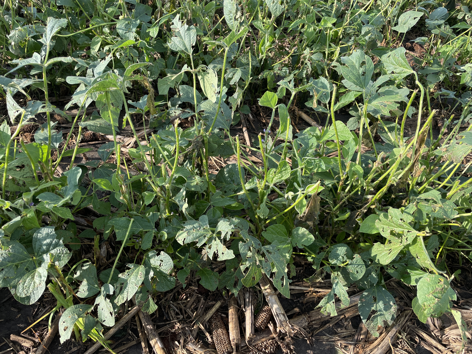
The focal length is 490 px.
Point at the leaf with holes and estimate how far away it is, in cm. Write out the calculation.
Position in the image: (378, 306)
Edges: (377, 285), (377, 336)
Span in pixels = 336 - 285 = 51 px
Real span ≈ 7.7 cm
Depth = focal length * real span / span in pixels = 490 * 7.7 / 51 = 74.0 cm
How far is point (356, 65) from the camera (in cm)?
74.7
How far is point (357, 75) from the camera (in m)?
0.748
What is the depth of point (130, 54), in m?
0.973
